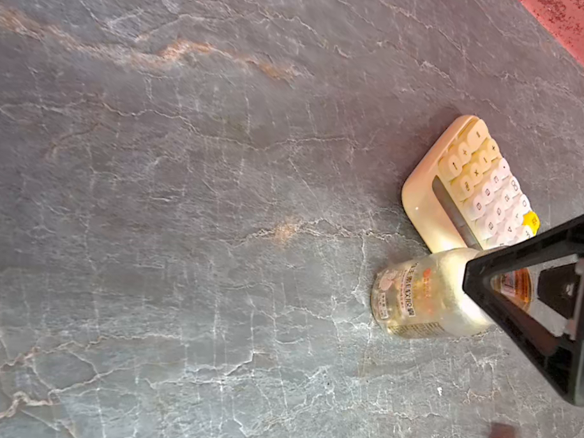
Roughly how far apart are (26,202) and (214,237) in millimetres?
86

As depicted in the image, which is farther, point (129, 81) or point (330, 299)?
point (330, 299)

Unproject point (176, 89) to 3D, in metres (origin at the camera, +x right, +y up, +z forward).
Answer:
(-0.063, 0.066, 0.260)

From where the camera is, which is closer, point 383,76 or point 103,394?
point 103,394

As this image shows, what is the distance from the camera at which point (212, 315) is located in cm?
23.7

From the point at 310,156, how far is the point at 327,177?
1.8 cm

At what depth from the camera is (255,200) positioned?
10.53 inches

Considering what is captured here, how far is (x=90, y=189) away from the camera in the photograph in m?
0.23

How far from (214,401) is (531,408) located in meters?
0.29

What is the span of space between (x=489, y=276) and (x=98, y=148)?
0.656 ft

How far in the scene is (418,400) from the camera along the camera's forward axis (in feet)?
0.96

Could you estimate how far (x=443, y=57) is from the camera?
1.301ft

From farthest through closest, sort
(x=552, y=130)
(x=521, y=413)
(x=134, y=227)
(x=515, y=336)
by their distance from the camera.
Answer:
(x=552, y=130) > (x=521, y=413) > (x=134, y=227) > (x=515, y=336)

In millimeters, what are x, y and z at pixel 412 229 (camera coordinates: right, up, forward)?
(94, -8, 327)

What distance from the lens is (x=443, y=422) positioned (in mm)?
298

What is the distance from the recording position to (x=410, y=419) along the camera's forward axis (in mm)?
284

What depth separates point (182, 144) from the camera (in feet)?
0.83

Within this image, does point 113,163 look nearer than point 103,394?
No

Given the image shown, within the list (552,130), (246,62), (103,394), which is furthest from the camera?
(552,130)

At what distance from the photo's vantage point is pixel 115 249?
0.731ft

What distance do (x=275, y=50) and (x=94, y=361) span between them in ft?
0.68

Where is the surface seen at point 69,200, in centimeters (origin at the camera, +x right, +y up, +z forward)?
(-10.3, 0.7, 21.9)

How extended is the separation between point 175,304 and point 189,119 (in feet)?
0.32
